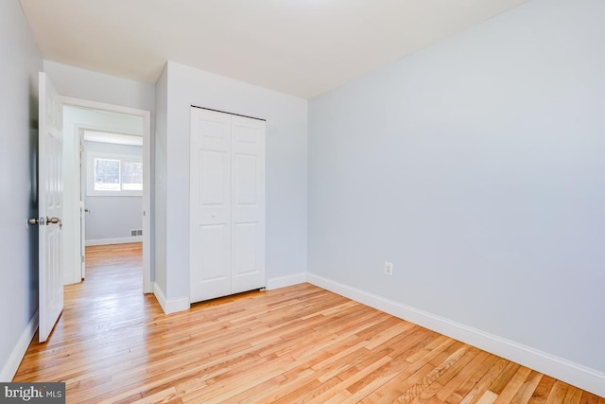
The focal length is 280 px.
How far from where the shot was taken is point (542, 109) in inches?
71.7

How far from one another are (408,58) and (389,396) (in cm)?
263

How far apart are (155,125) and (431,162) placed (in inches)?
116

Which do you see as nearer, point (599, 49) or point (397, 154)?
point (599, 49)

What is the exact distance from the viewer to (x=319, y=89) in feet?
11.0

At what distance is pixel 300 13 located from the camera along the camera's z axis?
1.98 metres

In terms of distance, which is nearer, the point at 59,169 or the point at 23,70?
the point at 23,70

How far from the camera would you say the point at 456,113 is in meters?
2.24

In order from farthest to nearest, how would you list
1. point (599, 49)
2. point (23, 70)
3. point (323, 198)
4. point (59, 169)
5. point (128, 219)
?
point (128, 219) → point (323, 198) → point (59, 169) → point (23, 70) → point (599, 49)

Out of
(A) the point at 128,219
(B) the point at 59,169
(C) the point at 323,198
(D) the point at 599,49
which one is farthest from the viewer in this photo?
(A) the point at 128,219

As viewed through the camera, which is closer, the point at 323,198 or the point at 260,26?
the point at 260,26

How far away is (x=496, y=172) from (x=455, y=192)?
322mm

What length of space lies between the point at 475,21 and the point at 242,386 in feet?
9.66

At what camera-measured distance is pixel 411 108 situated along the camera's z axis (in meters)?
2.54

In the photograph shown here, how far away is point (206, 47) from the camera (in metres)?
2.43

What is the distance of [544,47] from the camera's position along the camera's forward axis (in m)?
1.81

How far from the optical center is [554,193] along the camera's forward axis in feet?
5.82

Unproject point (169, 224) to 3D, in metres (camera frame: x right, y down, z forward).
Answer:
(-1.30, 0.22, 2.73)

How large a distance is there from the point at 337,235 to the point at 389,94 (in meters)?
1.61

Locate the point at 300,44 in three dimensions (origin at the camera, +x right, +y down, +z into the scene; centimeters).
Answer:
(-2, -134, 239)

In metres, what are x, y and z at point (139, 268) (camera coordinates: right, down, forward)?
(-2.57, 1.04, 4.40)

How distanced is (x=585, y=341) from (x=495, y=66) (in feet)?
6.10

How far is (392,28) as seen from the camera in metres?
2.14
